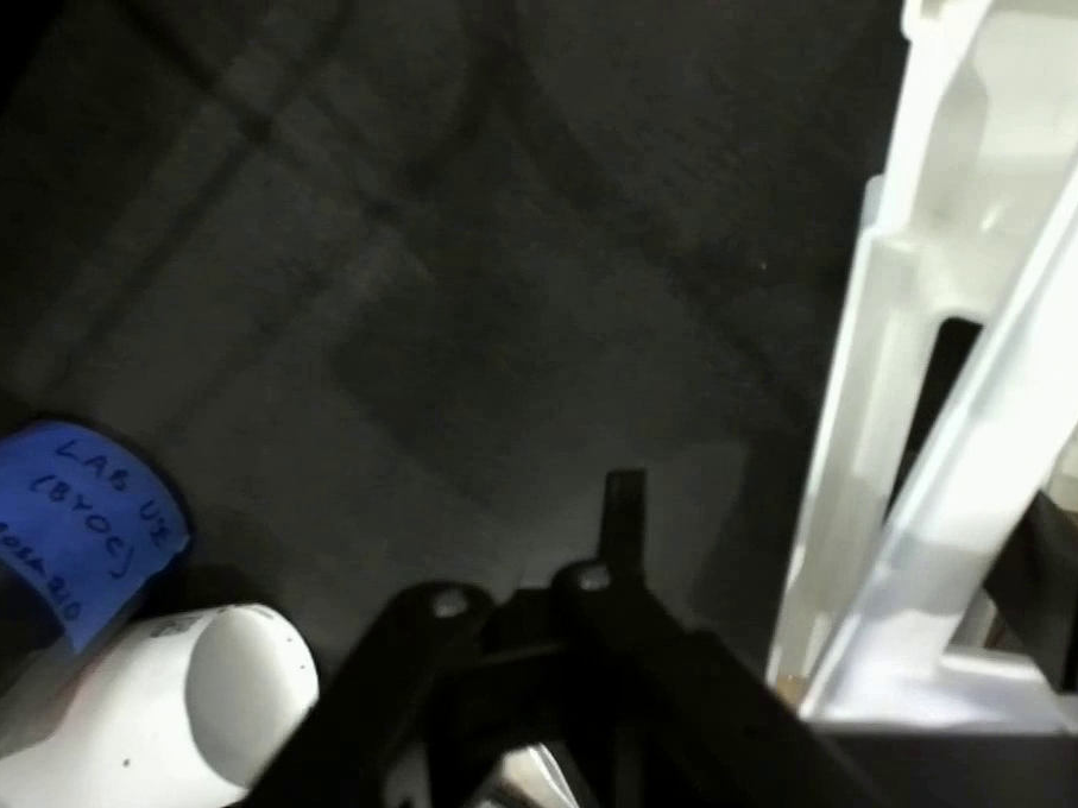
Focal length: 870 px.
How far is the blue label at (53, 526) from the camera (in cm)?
23.5
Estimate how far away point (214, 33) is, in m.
0.191
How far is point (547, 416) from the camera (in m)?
0.228
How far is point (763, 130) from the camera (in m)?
0.180
